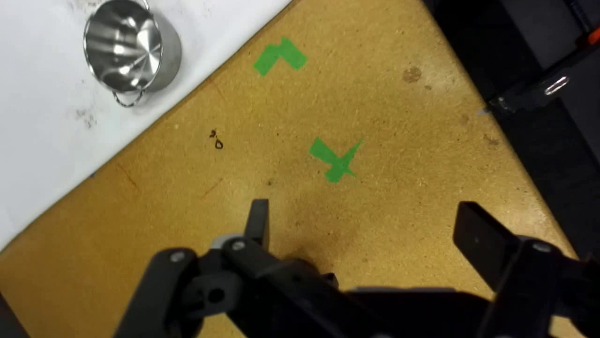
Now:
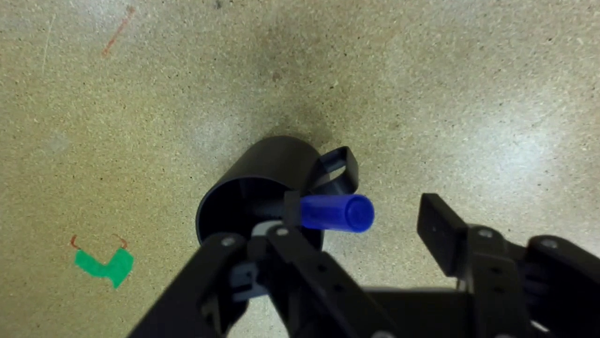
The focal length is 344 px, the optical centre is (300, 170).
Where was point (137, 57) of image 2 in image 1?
[219, 202]
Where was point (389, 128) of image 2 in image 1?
[362, 261]
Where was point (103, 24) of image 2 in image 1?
[204, 184]
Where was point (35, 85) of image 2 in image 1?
[157, 209]
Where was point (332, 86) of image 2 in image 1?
[329, 233]
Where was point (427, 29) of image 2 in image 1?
[382, 211]
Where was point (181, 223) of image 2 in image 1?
hidden
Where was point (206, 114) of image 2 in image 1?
hidden
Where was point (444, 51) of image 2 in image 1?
[392, 224]
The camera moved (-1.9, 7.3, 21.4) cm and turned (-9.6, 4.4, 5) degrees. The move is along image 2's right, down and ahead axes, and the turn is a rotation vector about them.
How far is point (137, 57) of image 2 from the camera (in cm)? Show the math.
Same point in image 1: (219, 202)
Lens distortion: small
Corrected for the turn = (219, 202) rotated by (9.6, -4.4, -5) degrees = (191, 153)
Shift in y = 153 − 57 = 96 px
Pixels from centre = 153 − 170 = -17 px
Depth = (focal length × move down − pixels from centre × move ahead) ÷ shift = (344 × 7.3 − (-17) × 21.4) ÷ 96 = (2511.2 − (-363.8)) ÷ 96 = 2875 ÷ 96 = 29.9 cm
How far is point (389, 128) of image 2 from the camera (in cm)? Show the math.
Same point in image 1: (362, 261)
Lens distortion: small
Corrected for the turn = (362, 261) rotated by (9.6, -4.4, -5) degrees = (339, 196)
Shift in y = 196 − 128 = 68 px
Pixels from centre = 196 − 170 = 26 px
Depth = (focal length × move down − pixels from centre × move ahead) ÷ shift = (344 × 7.3 − 26 × 21.4) ÷ 68 = (2511.2 − 556.4) ÷ 68 = 1954.8 ÷ 68 = 28.7 cm
